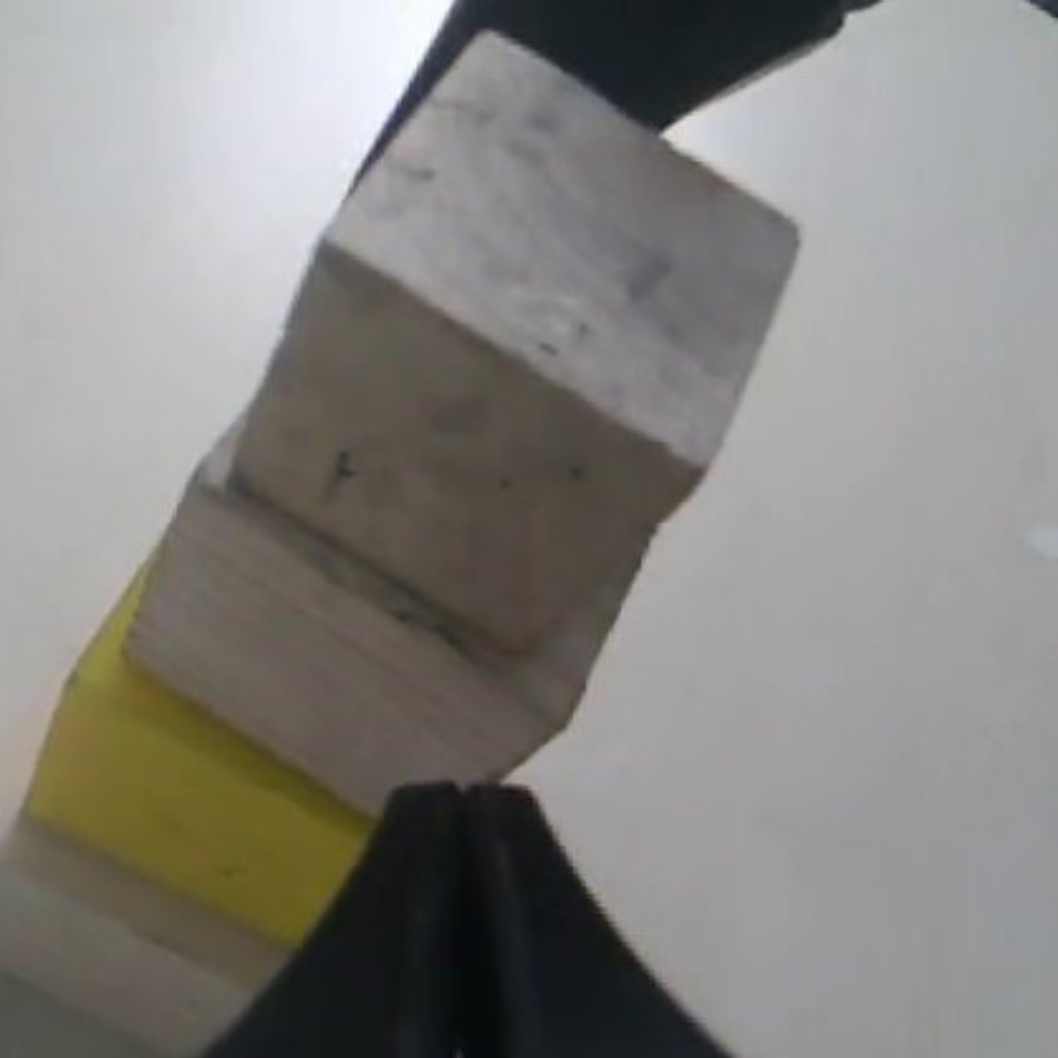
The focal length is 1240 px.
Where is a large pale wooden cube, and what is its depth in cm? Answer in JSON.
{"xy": [541, 299], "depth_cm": 10.8}
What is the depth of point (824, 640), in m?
0.41
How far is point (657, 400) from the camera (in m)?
0.11
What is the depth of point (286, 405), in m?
0.12
